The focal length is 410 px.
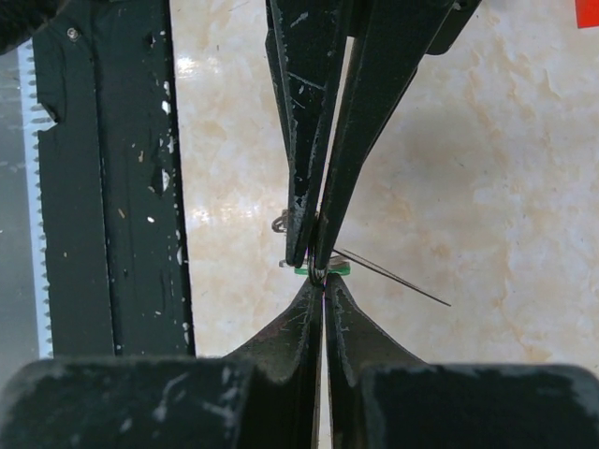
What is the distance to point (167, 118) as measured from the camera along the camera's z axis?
35.1cm

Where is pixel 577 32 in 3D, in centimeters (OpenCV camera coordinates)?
(22.4, -15.6, 30.6)

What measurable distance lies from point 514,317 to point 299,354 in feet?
0.96

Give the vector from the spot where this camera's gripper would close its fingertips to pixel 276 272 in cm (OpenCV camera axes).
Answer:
(-2.8, 1.8, 18.9)

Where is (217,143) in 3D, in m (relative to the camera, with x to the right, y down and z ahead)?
(-0.068, -0.068, 0.347)

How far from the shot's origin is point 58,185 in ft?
1.17

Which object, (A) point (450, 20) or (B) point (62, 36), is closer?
(A) point (450, 20)

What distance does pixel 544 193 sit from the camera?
1.008 feet

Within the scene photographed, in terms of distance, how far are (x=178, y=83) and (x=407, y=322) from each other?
10.87 inches

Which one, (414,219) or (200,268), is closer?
(414,219)

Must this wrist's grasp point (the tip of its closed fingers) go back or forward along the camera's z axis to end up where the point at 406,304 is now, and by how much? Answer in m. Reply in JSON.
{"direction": "forward", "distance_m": 0.173}

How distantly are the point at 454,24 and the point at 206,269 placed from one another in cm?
27.4

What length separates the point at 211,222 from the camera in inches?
13.61

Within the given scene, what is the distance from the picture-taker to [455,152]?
318 mm

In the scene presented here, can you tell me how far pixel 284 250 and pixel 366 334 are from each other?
0.25 meters

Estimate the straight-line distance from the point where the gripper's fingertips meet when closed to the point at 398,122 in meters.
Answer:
0.22

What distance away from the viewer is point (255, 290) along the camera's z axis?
0.34m

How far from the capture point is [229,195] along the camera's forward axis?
1.129 feet

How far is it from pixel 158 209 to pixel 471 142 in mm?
264

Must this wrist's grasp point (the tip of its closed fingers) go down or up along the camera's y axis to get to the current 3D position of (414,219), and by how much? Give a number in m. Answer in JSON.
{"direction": "up", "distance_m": 0.026}

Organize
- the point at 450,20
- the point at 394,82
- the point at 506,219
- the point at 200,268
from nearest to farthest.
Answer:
the point at 394,82 < the point at 450,20 < the point at 506,219 < the point at 200,268

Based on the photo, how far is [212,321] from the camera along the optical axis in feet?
1.13

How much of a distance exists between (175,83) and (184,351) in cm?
22.5

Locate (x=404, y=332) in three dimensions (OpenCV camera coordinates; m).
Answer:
(0.085, 0.088, 0.321)

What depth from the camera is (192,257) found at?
0.35 m

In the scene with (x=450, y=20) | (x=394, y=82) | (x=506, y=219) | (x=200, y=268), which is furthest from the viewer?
(x=200, y=268)

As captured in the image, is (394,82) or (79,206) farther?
(79,206)
